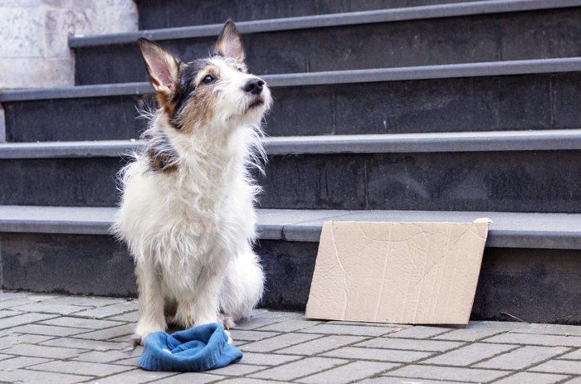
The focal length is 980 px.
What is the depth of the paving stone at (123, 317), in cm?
475.4
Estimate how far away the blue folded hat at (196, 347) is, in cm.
377.5
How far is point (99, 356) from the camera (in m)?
4.023
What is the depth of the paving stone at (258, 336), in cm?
427.7
